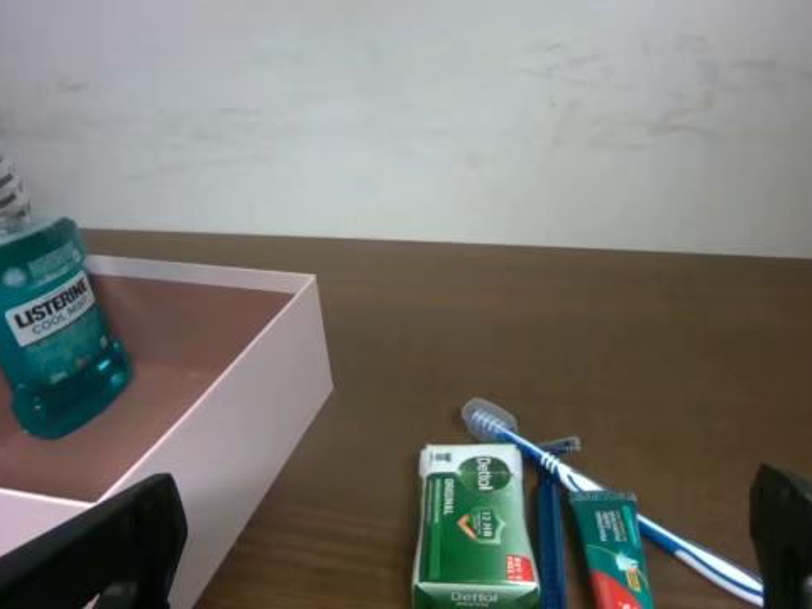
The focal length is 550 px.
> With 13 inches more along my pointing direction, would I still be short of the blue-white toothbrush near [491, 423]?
nope
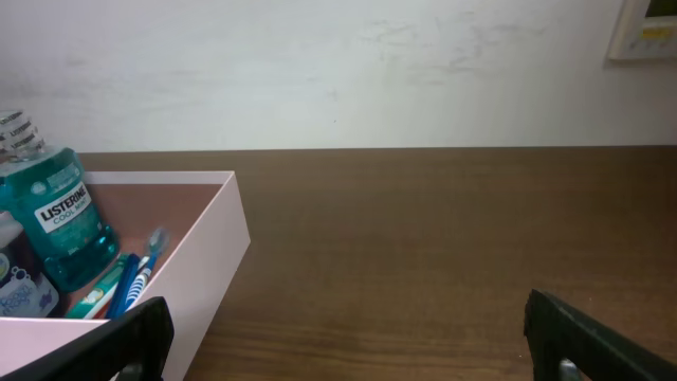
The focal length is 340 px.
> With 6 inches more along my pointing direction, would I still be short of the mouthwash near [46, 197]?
yep
